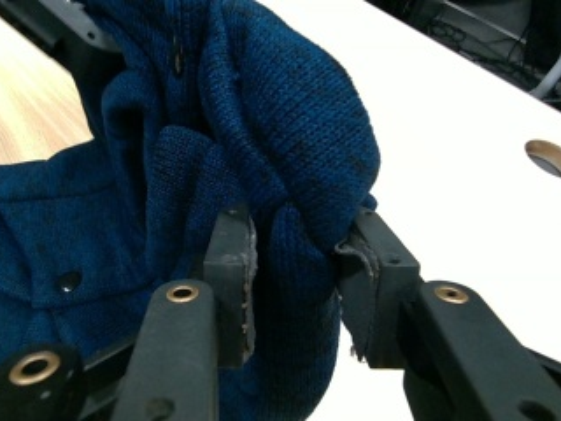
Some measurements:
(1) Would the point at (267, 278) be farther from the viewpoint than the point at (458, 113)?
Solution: No
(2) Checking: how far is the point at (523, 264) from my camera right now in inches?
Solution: ~10.3in
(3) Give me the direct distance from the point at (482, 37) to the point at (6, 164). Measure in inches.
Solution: ~87.6in
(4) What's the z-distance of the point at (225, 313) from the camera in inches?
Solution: ~3.0in
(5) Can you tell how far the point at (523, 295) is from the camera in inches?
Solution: ~9.6in
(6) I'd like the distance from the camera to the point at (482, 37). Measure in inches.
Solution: ~76.0in
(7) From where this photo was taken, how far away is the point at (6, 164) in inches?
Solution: ~9.2in
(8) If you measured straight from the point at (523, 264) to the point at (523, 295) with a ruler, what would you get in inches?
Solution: ~1.0in
